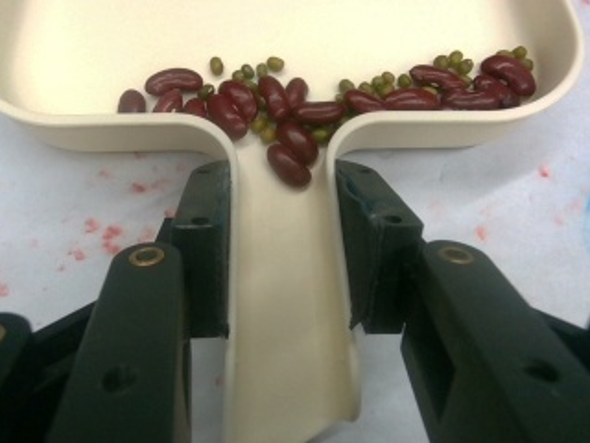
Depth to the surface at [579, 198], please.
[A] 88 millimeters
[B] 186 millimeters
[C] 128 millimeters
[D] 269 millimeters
[C]
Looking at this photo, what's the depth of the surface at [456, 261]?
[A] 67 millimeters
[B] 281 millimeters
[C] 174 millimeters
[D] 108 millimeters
[A]
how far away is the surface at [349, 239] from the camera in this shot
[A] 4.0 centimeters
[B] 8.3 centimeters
[B]
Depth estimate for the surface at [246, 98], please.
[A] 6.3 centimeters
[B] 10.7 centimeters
[B]
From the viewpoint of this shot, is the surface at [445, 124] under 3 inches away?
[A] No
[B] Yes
[A]
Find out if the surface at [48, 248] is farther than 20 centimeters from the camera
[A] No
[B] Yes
[A]
